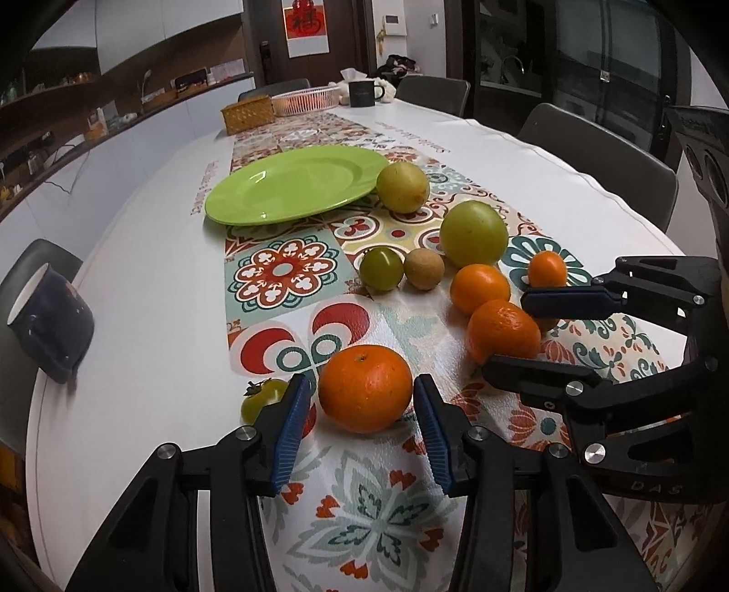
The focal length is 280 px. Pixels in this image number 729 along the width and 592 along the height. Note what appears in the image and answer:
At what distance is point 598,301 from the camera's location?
0.101 m

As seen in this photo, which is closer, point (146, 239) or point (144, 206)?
point (146, 239)

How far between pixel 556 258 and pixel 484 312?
91mm

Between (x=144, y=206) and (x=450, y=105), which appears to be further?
(x=450, y=105)

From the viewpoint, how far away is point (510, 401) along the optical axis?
129 mm

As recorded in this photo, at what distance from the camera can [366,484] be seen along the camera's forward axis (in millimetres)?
110

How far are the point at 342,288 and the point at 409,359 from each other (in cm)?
7.1

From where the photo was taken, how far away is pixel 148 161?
127.3cm

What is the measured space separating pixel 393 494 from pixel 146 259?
0.335 m

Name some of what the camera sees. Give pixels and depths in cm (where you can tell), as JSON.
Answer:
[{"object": "small green tomato", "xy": [262, 399]}, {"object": "wicker box", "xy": [248, 114], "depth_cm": 65.3}, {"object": "green plate", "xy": [296, 187], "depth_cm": 30.0}, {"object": "dark blue mug", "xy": [50, 319]}, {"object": "pink basket", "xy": [305, 100], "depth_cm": 70.4}]

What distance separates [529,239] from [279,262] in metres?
0.223

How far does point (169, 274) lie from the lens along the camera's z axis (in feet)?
0.743

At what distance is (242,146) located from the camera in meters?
0.524

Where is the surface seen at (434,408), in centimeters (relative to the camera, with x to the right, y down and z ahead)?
(2.6, 3.4, 9.1)

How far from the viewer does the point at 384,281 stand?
0.174 meters

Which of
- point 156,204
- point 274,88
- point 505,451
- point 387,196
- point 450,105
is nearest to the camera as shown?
point 505,451

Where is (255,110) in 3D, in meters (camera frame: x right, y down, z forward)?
(-0.322, -0.607, 0.654)

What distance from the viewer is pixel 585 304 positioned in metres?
0.108
